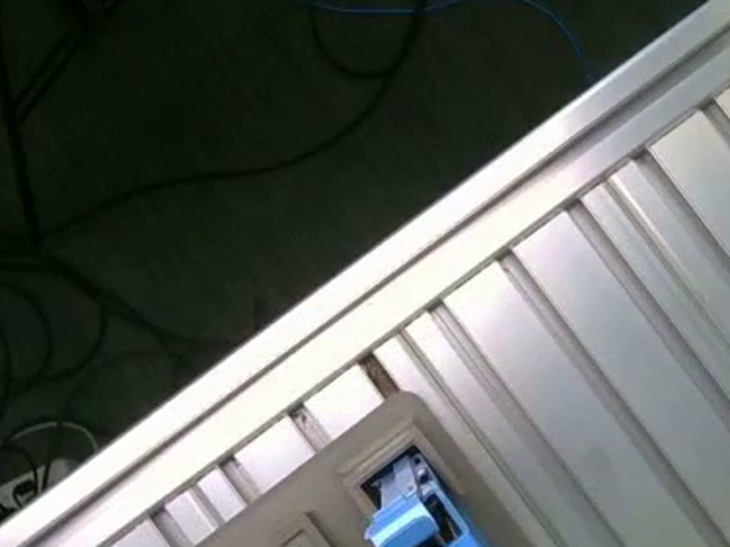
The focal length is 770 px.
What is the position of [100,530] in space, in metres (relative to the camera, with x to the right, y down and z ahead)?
(-0.120, 0.116, 0.341)

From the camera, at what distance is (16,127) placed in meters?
1.147

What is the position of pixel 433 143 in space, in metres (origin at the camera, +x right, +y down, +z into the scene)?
(0.104, -0.196, 1.191)

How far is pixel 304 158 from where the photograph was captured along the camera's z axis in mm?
1189

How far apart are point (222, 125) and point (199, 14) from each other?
6.89 inches

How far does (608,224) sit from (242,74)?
3.098 feet

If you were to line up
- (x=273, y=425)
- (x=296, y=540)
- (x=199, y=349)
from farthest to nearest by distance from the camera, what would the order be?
(x=199, y=349), (x=273, y=425), (x=296, y=540)

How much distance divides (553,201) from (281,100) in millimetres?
901

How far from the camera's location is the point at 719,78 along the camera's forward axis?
0.360 m

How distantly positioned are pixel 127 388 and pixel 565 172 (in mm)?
936

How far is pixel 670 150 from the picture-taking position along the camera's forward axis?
0.358 m

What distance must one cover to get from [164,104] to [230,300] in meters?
0.316

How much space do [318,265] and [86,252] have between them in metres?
0.351

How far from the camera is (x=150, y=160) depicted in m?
1.191

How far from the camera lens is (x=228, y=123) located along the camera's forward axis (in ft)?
3.926

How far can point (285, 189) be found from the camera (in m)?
1.183

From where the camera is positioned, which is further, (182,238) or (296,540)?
(182,238)

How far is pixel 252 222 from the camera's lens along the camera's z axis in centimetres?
117.6

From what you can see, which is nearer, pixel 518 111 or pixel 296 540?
pixel 296 540

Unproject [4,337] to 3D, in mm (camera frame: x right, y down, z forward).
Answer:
(-545, 98, 1167)

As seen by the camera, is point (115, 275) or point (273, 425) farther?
point (115, 275)

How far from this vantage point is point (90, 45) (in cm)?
121.1

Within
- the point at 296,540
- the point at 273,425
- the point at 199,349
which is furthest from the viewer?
the point at 199,349
